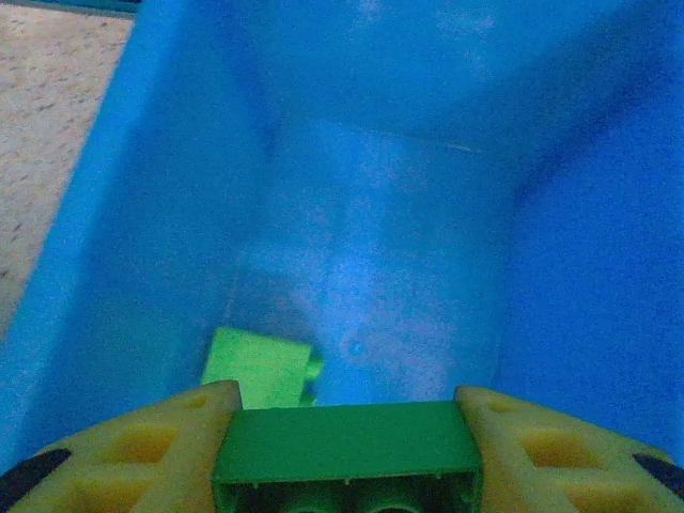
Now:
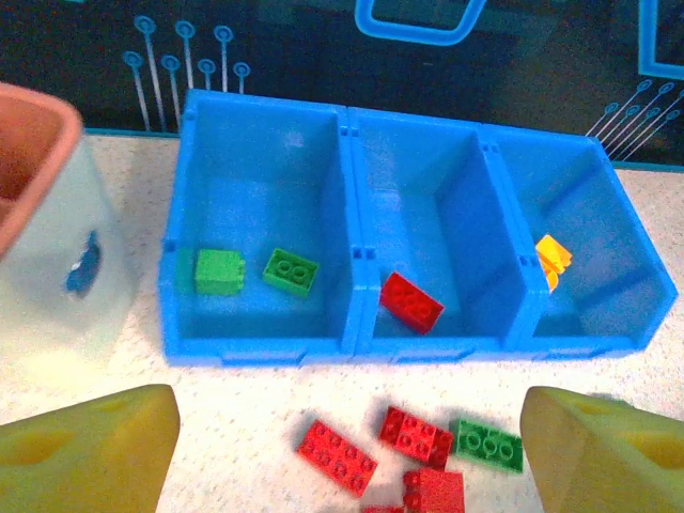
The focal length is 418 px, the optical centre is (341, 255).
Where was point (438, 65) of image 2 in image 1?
out of view
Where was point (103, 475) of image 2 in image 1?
on the gripper
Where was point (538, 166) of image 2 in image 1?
out of view
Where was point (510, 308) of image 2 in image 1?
out of view
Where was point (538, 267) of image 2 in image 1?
out of view
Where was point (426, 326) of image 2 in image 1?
out of view
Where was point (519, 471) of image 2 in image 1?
out of view
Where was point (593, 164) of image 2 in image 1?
out of view
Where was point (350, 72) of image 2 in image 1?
out of view
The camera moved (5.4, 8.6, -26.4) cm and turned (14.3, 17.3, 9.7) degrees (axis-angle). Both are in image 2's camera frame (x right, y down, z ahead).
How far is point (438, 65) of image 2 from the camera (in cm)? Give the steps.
In image 1: out of view, so can't triangulate
Depth ~ 48.2 cm
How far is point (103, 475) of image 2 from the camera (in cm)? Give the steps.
In image 1: it moves with the camera, so can't triangulate
Depth ~ 6.7 cm
